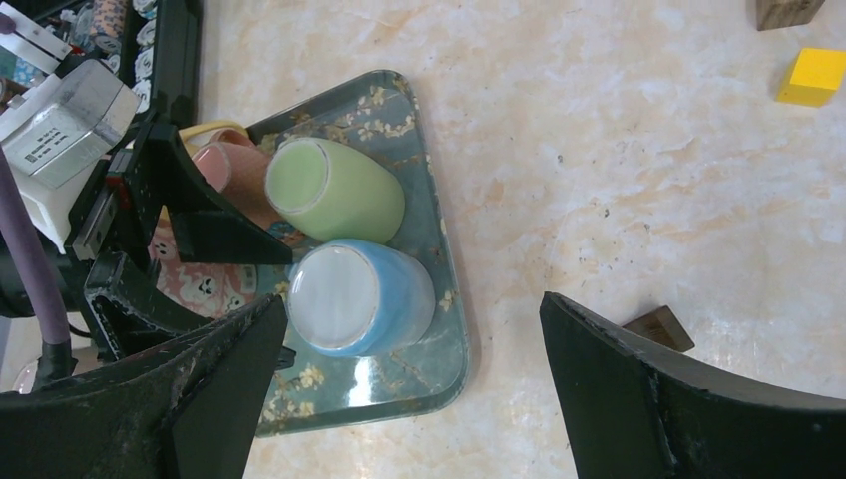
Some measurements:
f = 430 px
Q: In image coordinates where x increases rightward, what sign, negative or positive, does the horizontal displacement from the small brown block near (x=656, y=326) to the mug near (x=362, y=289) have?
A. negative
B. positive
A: A
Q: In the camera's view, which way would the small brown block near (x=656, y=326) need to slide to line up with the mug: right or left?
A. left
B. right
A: A
